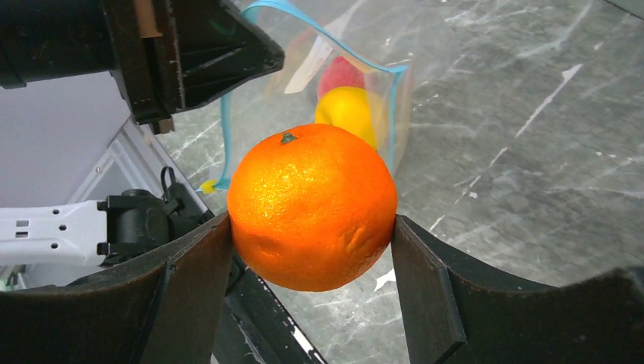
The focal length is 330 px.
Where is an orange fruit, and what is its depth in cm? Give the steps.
Pixel: (314, 196)
Edges: (231, 220), (396, 195)
Span in pixels = √((396 - 231)² + (220 - 195)²) = 167 px
Actual span ≈ 6.6 cm
Distance = focal length × actual span / span in pixels = 330 × 6.6 / 167 = 13.0 cm
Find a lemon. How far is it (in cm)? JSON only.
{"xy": [342, 110], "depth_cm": 32.8}
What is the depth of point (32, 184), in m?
0.572
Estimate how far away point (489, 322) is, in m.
0.061
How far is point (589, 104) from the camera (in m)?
0.332
